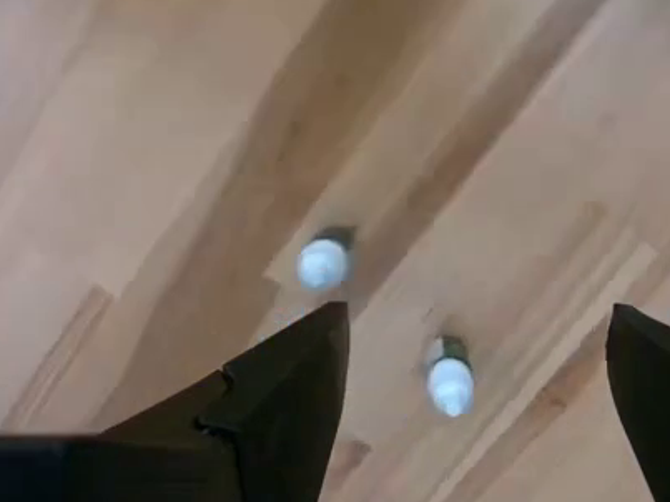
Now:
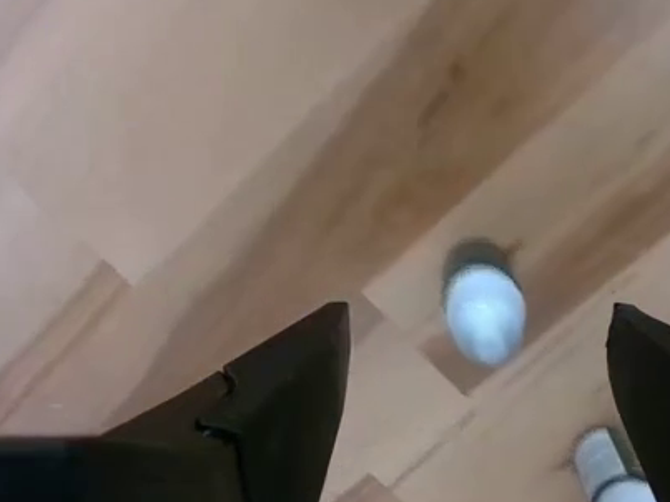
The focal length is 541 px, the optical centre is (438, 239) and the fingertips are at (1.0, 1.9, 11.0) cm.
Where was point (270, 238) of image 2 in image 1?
[200, 249]
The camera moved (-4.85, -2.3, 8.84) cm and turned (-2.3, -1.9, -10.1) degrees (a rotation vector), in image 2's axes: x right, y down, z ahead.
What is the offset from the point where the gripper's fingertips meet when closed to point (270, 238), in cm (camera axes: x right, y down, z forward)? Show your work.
Same point in image 1: (200, 249)
Lens distortion: small
With the camera's turn undone = (200, 249) rotated by (2.3, 1.9, 10.1) degrees = (224, 188)
Parallax in y = 188 - 238 = -50 px
Pixels from centre = 188 - 239 = -51 px
Depth = (focal length × move down - pixels from centre × move ahead) / parallax = (541 × (-2.3) - (-51) × 8.84) / (-50) = (-1244.3 - (-450.84)) / (-50) = -793.46 / (-50) = 15.9 cm
Right of the camera = (x - centre x) × depth / focal length = (270 - 438) × 15.9 / 541 = -4.9 cm
Down from the camera = (y - centre y) × depth / focal length = (238 - 239) × 15.9 / 541 = 0.0 cm
From the fingertips = (right, down, depth) - fingertips = (-4.9, 0.0, 15.9) - (1.0, 1.9, 11.0) = (-5.9, -1.9, 4.9) cm
Between the fingers? no
